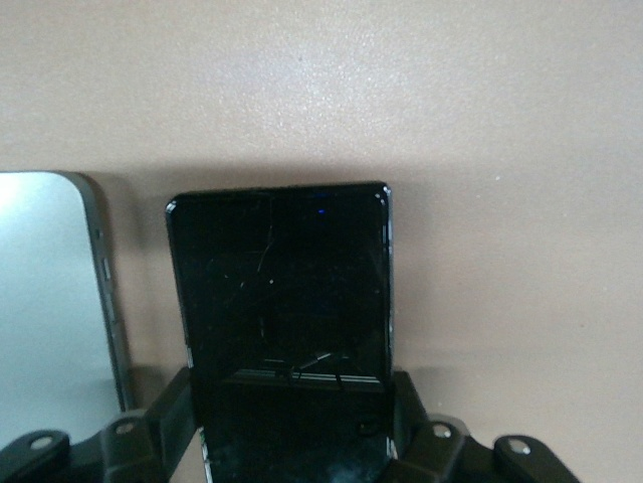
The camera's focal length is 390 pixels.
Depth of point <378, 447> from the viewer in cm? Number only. 13.6
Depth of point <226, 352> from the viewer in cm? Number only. 13.1
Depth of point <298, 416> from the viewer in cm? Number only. 13.4
